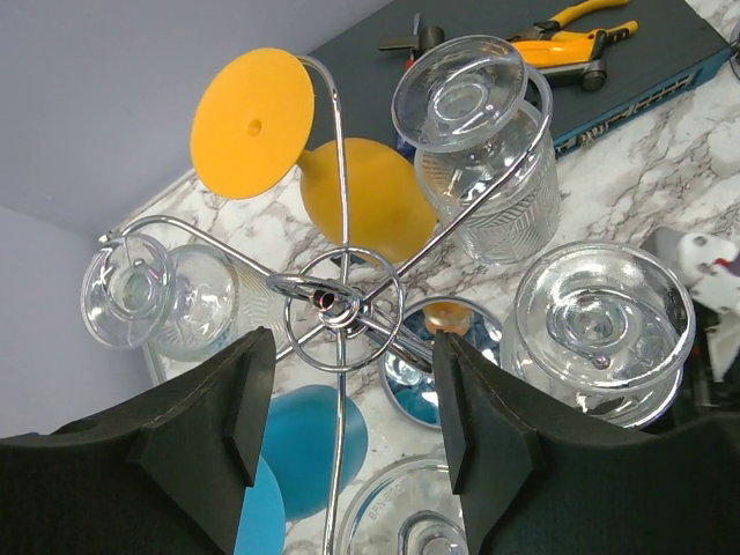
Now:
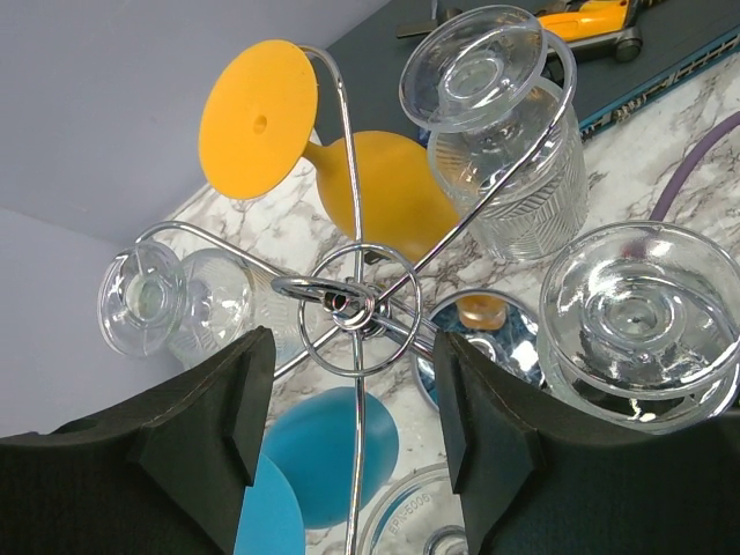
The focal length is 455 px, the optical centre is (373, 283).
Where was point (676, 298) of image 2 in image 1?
[629, 310]
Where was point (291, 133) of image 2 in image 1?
[287, 139]
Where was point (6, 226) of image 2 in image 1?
out of view
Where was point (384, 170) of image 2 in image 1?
[367, 178]
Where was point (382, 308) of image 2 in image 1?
[365, 308]
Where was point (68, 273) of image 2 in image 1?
[29, 261]
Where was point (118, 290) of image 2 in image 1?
[103, 281]
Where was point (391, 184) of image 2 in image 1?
[373, 192]
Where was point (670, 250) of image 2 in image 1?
[627, 267]
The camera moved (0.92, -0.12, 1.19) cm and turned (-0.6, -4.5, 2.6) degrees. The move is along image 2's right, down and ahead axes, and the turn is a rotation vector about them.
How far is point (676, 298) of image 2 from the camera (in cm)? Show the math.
Same point in image 1: (629, 310)
Lens distortion: small
Without the rotation = (629, 310) rotated by (0.6, 4.5, -2.6) degrees = (679, 293)
Parallax in y = 293 − 298 = -5 px, too small to triangulate
Estimated depth ≈ 13.3 cm
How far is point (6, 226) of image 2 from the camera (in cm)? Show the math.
Same point in image 1: out of view, so can't triangulate
Estimated depth ≈ 56.3 cm
